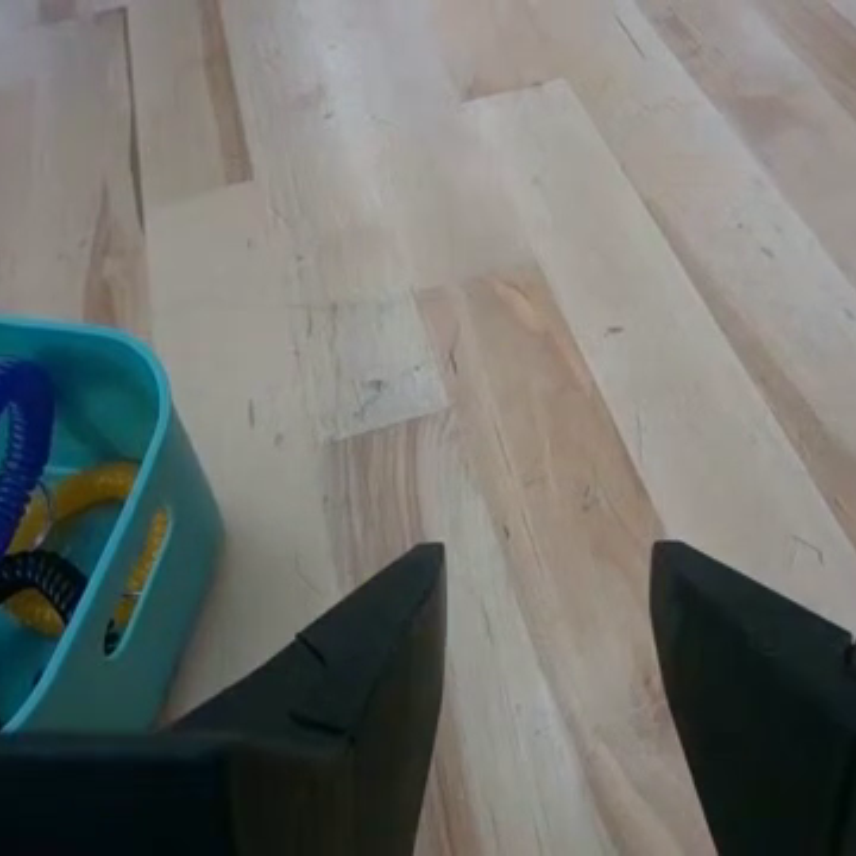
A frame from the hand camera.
Q: Which half of the photo could be discarded by mistake without losing the yellow coil near (98, 486), left or right?
A: right
Q: In which direction, right or left, would the yellow coil near (98, 486) travel across the frame if it were taken away from the middle?
A: left
Q: If a printed copy of the photo were rotated by 180 degrees once, where would the black coil near (39, 571) be, right or left?
A: right
